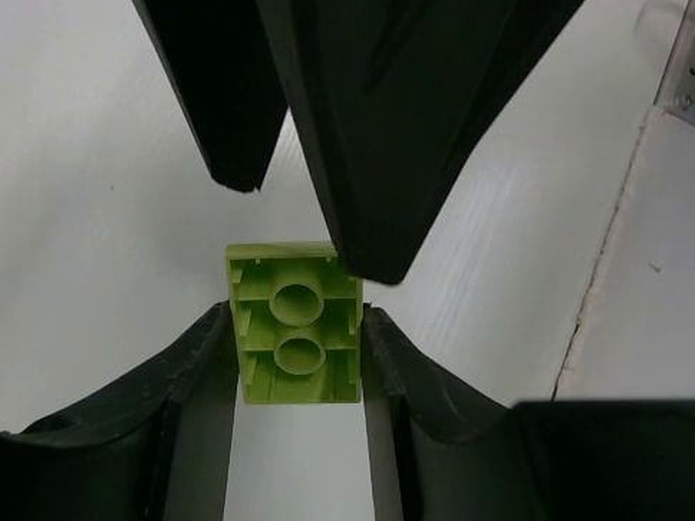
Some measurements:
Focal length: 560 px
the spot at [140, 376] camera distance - 9.4 cm
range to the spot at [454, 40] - 8.6 cm
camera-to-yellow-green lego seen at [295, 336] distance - 13.9 cm
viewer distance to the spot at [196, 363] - 10.0 cm
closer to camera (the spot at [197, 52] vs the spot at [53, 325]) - The spot at [197, 52]
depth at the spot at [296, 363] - 14.5 cm
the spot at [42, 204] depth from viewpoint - 32.7 cm
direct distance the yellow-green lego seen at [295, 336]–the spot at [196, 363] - 4.1 cm
